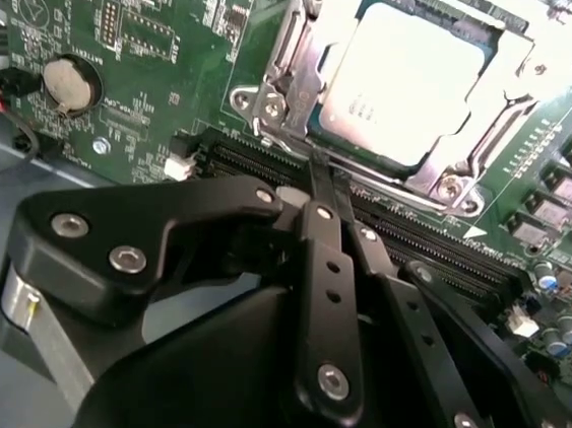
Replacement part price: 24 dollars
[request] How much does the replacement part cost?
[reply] 24 dollars
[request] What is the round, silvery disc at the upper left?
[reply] A coin cell battery
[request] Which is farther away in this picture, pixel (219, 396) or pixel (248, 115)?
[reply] pixel (248, 115)
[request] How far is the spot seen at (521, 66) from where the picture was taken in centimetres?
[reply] about 11.8 centimeters
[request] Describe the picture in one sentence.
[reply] A black robotic gripper reaches over a computer motherboard, near its memory slots and a processor in its socket.
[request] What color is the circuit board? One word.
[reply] Green
